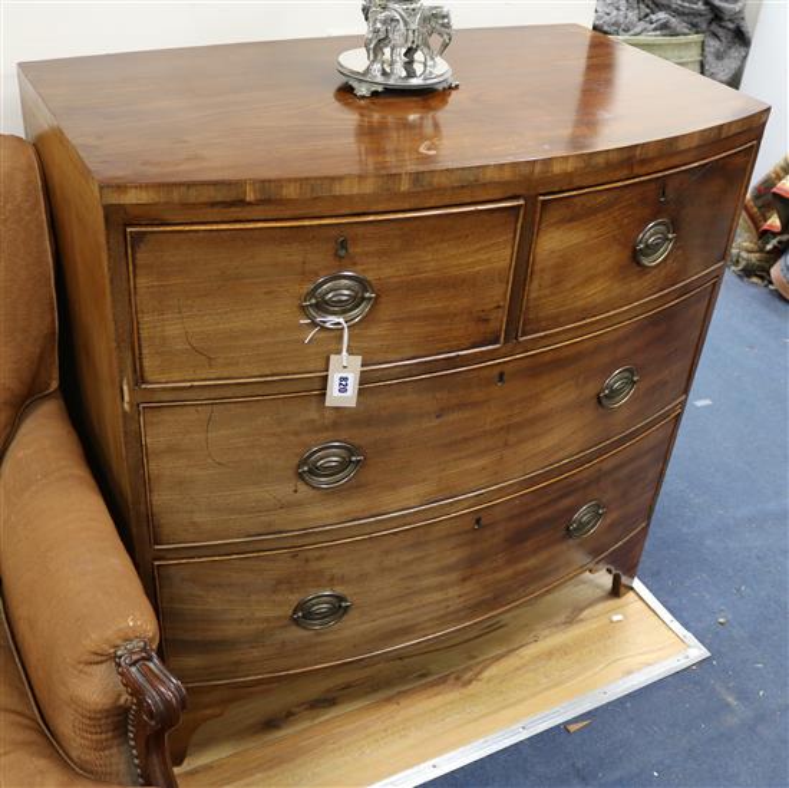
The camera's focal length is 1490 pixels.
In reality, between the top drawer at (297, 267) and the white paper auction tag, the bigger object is the top drawer.
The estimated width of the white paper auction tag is 0.03 m.
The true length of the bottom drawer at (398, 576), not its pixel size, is 0.70 m.
